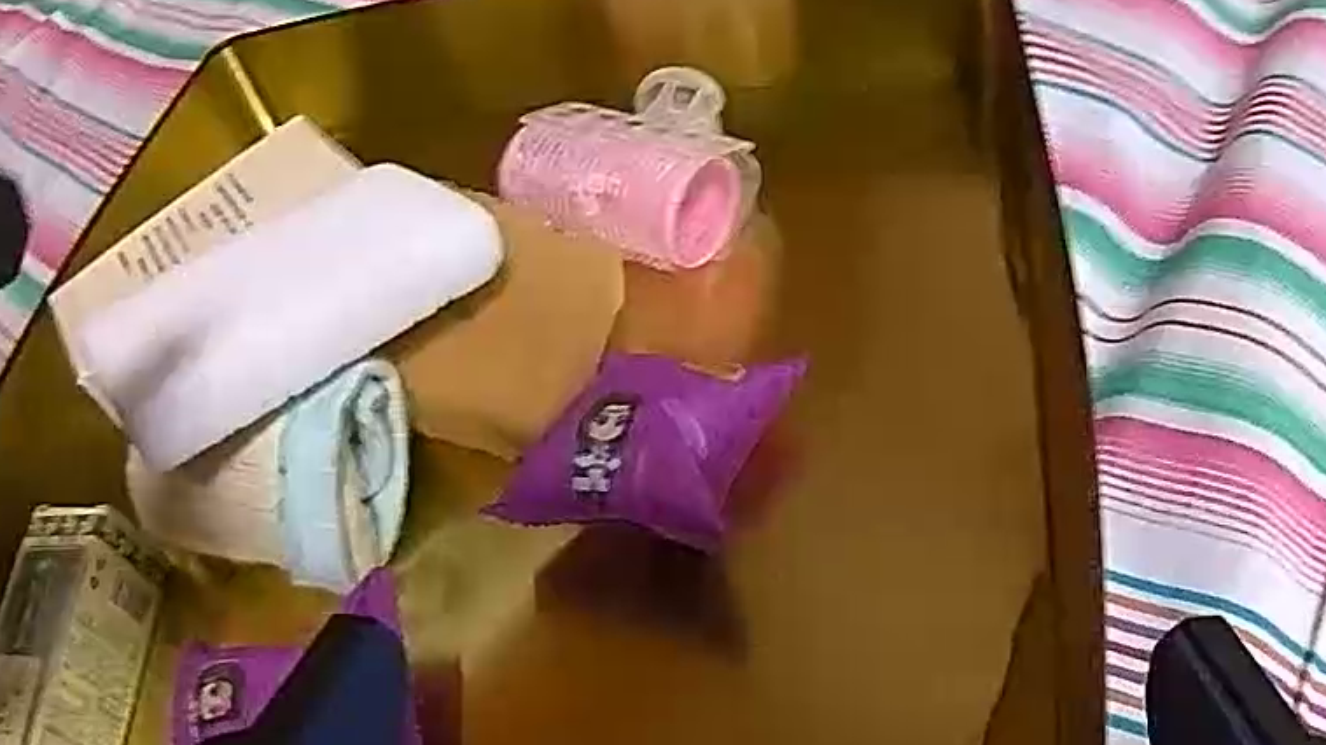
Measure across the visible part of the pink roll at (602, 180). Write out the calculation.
True size ≈ 7.2 cm
Edges: (502, 156), (746, 215)
Apparent size = √((746 − 502)² + (215 − 156)²) = 251 px
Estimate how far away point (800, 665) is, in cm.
22.5
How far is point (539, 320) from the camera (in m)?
0.258
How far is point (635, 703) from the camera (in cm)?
22.4
